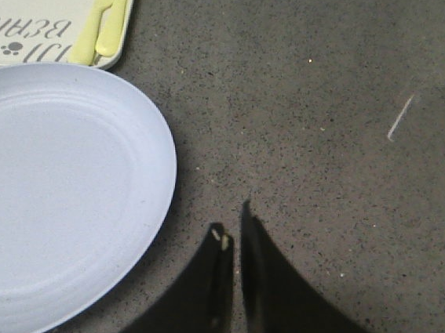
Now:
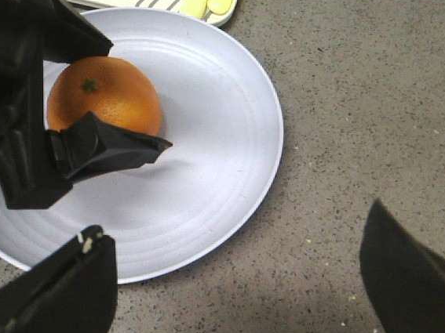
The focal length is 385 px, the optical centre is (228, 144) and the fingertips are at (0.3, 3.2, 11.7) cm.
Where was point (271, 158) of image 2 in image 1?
[169, 184]
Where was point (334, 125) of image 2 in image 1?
[231, 140]
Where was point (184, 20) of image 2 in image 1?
[70, 68]
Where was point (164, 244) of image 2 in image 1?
[72, 290]
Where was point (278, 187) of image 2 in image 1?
[184, 209]
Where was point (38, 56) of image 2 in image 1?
out of view
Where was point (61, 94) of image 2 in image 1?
out of view
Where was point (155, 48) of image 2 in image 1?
[46, 99]
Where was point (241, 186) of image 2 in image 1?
[145, 216]
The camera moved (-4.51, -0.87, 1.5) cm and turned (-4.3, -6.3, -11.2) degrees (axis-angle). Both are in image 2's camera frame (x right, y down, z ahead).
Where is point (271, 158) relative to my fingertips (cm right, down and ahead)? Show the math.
In image 1: (169, 184)
Lens distortion: small
With the camera's turn undone = (169, 184) rotated by (4.3, 6.3, 11.2) degrees = (208, 147)
Shift in x = 208 - 271 = -63 px
Pixels from centre = 208 - 228 = -20 px
Depth = (focal length · move right - pixels from centre · move ahead) / shift = (385 · (-4.51) - (-20) · 1.5) / (-63) = (-1736.35 - (-30)) / (-63) = -1706.35 / (-63) = 27.1 cm
Right of the camera = (x - centre x) · depth / focal length = (271 - 228) · 27.1 / 385 = 3.0 cm
Down from the camera = (y - centre y) · depth / focal length = (158 - 144) · 27.1 / 385 = 1.0 cm
Offset = (right, down, depth) - fingertips = (3.0, 1.0, 27.1) - (0.3, 3.2, 11.7) = (2.7, -2.2, 15.4) cm
If I closed now, would that point be between the fingertips? no
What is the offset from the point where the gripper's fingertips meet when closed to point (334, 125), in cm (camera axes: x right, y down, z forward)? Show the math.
In image 1: (231, 140)
Lens distortion: small
With the camera's turn undone = (231, 140) rotated by (4.3, 6.3, 11.2) degrees = (277, 116)
Shift in x = 277 - 334 = -57 px
Pixels from centre = 277 - 228 = 49 px
Depth = (focal length · move right - pixels from centre · move ahead) / shift = (385 · (-4.51) - 49 · 1.5) / (-57) = (-1736.35 - 73.5) / (-57) = -1809.85 / (-57) = 31.8 cm
Right of the camera = (x - centre x) · depth / focal length = (334 - 228) · 31.8 / 385 = 8.8 cm
Down from the camera = (y - centre y) · depth / focal length = (125 - 144) · 31.8 / 385 = -1.6 cm
Offset = (right, down, depth) - fingertips = (8.8, -1.6, 31.8) - (0.3, 3.2, 11.7) = (8.5, -4.8, 20.1) cm
If I closed now, would that point be between the fingertips? no
